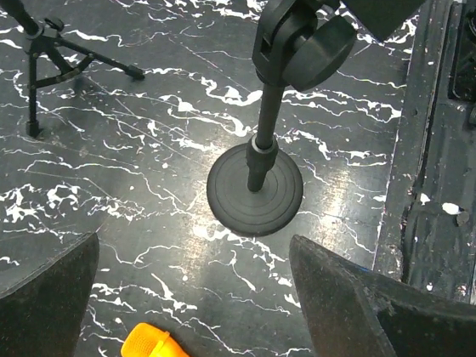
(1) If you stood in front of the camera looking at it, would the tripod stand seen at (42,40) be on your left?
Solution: no
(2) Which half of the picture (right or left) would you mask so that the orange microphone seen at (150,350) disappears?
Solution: left
